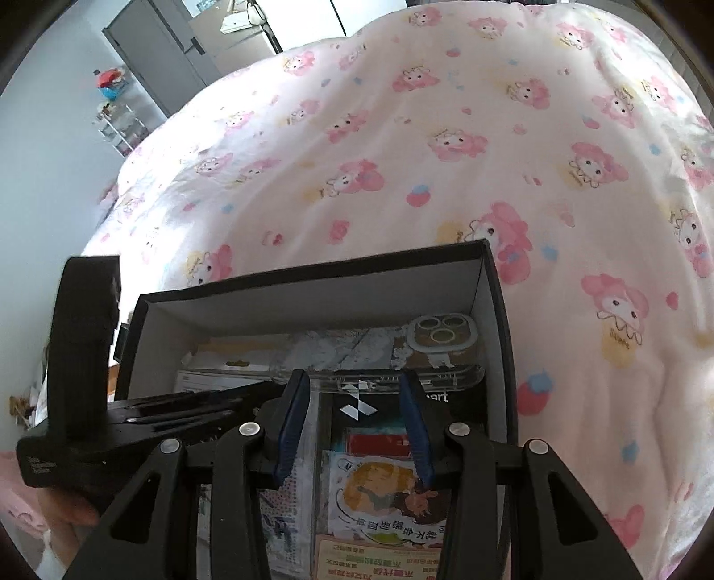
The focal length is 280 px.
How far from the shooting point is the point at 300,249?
0.953 ft

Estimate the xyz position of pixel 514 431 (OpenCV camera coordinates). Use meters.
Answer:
(0.067, 0.053, 0.093)

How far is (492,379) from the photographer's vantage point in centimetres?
13.7

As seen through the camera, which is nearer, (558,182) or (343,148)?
(558,182)

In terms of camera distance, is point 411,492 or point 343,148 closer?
point 411,492

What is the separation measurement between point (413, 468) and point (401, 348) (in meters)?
0.083

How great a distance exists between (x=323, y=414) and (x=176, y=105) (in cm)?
292.3

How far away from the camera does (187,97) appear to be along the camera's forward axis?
62.94 inches

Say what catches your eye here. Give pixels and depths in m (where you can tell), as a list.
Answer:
- pink cartoon-print bedsheet [446, 156]: 0.295 m
- phone case [442, 339]: 0.183 m
- sticker pack [384, 491]: 0.147 m
- black carton [371, 411]: 0.173 m
- small shelf [116, 116]

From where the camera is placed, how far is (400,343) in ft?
0.625

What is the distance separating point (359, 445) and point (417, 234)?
7.69 inches

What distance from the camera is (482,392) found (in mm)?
159

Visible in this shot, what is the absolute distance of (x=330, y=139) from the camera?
379 millimetres

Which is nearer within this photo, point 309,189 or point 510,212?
point 510,212

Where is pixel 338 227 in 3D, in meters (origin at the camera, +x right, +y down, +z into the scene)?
(-0.017, -0.083, 0.290)

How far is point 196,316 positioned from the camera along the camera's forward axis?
0.723 ft

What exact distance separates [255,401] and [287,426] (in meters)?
0.074

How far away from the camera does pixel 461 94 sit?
1.098 ft
